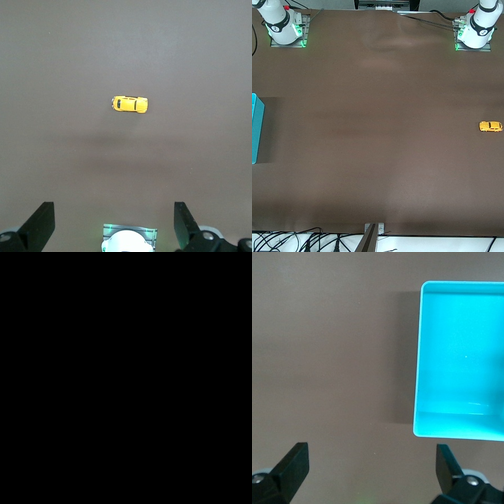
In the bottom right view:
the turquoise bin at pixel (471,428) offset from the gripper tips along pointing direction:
32.4 centimeters.
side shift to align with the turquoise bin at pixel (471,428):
20.6 centimeters to the right.
